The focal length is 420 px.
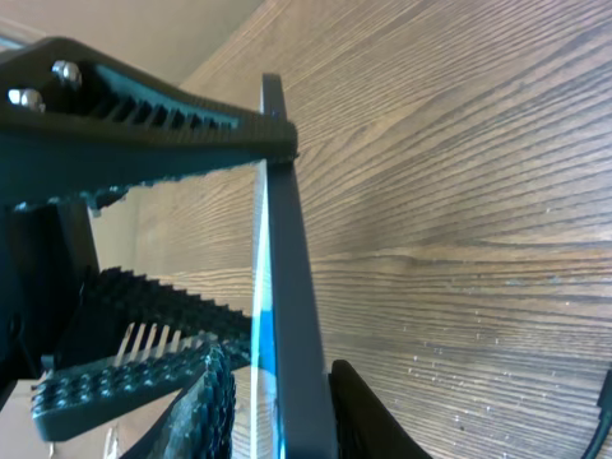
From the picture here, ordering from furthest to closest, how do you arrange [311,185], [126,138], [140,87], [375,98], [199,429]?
[311,185], [375,98], [140,87], [126,138], [199,429]

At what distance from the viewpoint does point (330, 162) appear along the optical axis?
0.420 meters

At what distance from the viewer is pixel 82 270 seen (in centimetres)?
15.7

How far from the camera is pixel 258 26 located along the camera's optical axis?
1.911 ft

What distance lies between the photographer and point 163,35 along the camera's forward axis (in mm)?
688

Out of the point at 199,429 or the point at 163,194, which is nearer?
the point at 199,429

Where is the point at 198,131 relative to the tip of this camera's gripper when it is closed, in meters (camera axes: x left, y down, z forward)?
(0.022, -0.059, 0.006)

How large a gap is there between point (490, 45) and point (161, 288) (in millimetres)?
283

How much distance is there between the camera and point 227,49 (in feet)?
2.139

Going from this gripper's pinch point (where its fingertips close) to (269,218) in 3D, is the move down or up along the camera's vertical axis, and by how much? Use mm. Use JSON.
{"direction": "up", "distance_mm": 37}

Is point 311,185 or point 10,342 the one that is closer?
point 10,342

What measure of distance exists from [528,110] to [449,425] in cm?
21.7

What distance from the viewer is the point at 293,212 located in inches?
3.66

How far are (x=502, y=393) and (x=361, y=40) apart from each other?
33.2 cm

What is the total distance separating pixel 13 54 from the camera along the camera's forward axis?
101 millimetres

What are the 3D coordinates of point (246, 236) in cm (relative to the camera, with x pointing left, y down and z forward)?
(7.6, 0.9, 52.7)

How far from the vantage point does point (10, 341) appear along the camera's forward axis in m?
0.116

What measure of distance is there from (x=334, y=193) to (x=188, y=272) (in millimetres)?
338

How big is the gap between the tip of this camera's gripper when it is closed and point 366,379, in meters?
0.274

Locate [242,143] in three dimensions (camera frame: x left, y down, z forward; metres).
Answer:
(0.016, -0.021, 0.102)

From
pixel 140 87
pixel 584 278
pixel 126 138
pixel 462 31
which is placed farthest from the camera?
pixel 462 31

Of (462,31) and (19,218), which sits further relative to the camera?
(462,31)

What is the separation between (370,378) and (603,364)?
0.166m

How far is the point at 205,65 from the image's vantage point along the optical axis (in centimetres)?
70.8

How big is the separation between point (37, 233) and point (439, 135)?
0.283 m

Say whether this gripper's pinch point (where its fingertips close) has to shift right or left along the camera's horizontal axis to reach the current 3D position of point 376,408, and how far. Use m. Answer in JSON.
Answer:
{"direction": "right", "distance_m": 0.016}

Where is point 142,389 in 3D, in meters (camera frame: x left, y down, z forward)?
(0.054, 0.053, 0.134)
